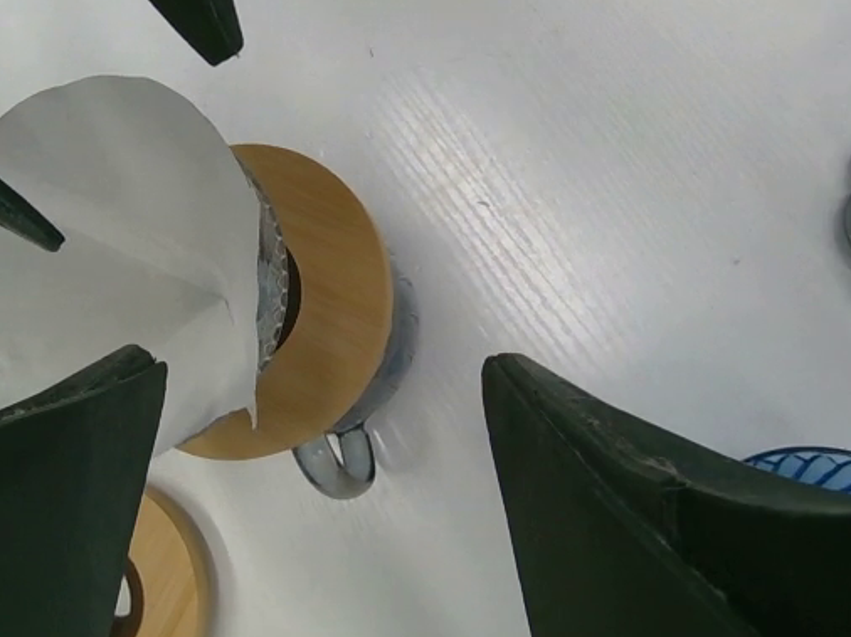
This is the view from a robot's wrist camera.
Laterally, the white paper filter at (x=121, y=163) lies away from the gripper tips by 0.055 m left.
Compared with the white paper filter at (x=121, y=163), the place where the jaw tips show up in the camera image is lower.
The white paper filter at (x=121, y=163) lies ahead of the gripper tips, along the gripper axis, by 0.057 m.
